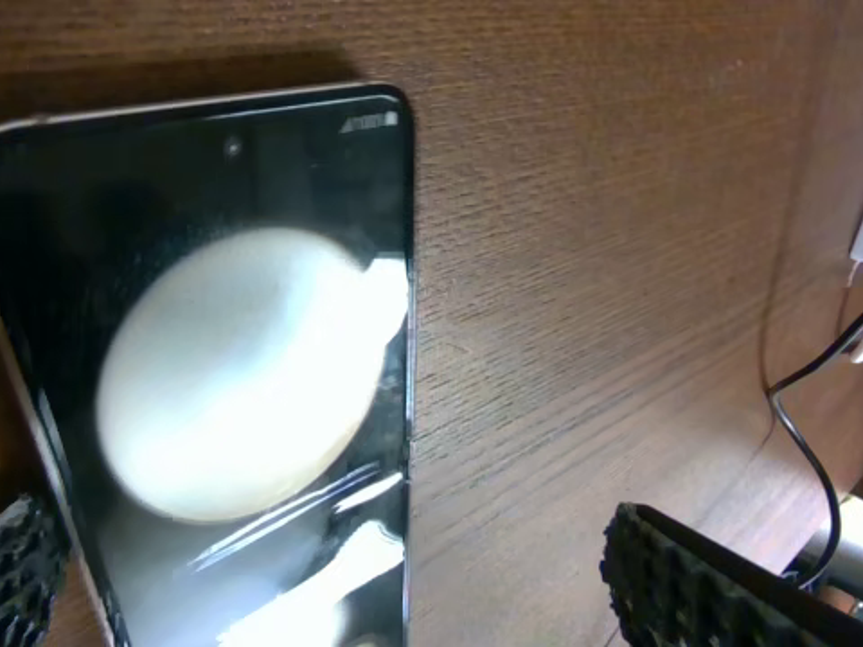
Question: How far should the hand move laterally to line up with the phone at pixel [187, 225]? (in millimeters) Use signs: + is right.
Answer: -23

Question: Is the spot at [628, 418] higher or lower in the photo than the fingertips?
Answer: higher

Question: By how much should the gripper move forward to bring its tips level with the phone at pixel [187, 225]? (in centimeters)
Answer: 1.3

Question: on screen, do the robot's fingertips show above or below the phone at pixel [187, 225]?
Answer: below

